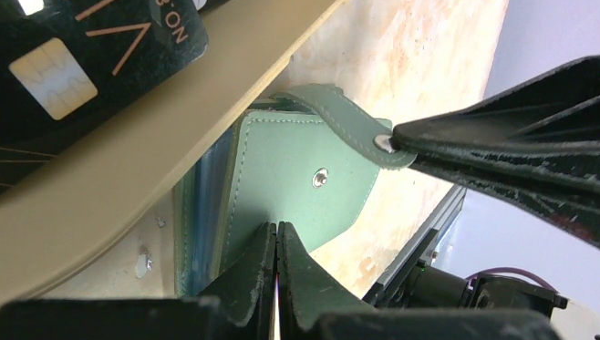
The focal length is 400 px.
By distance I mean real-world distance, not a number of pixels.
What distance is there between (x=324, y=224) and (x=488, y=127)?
3.22 inches

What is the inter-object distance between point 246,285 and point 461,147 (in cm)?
8.5

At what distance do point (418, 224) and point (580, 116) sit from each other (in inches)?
13.80

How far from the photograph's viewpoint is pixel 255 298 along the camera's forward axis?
77 millimetres

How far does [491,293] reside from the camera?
41.4 centimetres

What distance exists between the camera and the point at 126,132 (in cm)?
7.1

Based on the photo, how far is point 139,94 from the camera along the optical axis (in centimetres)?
7.1

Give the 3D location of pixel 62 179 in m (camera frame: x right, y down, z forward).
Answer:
(-0.041, 0.002, 0.065)

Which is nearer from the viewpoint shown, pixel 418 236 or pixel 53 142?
pixel 53 142

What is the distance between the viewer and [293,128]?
13.7 cm

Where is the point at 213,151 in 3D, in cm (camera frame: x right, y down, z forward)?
(-2.7, -0.6, 12.3)

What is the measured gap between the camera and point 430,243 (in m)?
0.515

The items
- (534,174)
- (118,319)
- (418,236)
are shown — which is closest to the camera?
(118,319)

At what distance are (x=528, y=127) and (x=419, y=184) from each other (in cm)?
29.3

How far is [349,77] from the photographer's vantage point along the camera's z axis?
0.211m

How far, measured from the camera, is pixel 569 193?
0.394ft

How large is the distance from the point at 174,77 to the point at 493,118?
11.4cm

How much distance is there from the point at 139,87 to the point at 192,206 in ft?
0.220

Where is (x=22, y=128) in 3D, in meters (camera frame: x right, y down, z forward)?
(-0.044, -0.007, 0.059)

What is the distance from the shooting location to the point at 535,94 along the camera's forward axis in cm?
15.1

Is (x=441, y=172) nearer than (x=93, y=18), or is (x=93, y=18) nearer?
(x=93, y=18)

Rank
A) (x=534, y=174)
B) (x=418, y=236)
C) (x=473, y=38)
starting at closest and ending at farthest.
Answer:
(x=534, y=174) → (x=473, y=38) → (x=418, y=236)

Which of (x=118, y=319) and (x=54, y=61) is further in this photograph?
(x=54, y=61)
